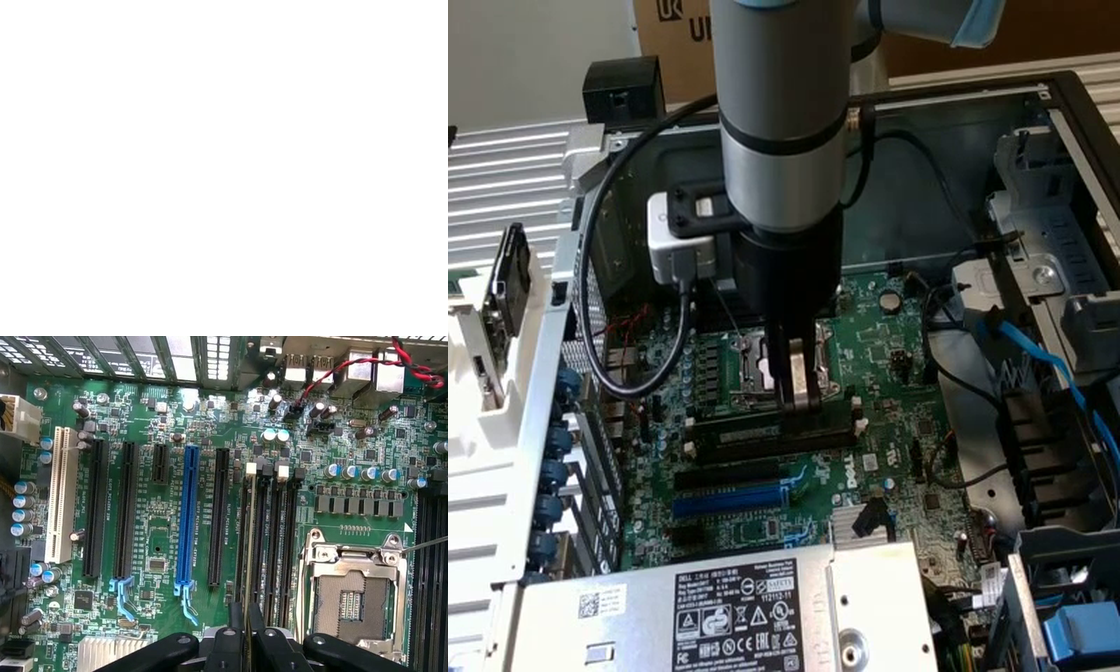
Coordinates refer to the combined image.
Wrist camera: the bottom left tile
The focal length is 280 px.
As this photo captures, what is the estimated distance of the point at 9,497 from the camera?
18.1 cm

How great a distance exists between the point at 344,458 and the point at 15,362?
22.5 centimetres

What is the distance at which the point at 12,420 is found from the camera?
16.1cm

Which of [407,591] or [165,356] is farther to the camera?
[407,591]

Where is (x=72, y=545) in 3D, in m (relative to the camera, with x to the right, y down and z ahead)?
(-0.102, 0.026, 0.185)

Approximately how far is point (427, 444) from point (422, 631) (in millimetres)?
133

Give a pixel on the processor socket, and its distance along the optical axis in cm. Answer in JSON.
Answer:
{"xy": [349, 605], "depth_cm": 18.9}

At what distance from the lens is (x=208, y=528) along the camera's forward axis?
18.9 centimetres

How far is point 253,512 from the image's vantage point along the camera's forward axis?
0.619ft

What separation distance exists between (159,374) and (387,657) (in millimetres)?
246

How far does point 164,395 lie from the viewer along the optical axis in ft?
0.62

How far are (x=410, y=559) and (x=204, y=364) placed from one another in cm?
19.1

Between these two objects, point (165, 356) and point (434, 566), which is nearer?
point (165, 356)

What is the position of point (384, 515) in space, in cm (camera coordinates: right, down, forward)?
(11.1, 0.6, 18.9)

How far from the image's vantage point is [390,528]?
193 millimetres

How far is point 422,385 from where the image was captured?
0.19 metres

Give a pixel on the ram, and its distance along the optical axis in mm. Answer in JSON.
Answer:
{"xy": [246, 547], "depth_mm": 189}

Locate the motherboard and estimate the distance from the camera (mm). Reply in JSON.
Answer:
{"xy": [151, 539], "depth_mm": 188}

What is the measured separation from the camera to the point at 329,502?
18.8 centimetres
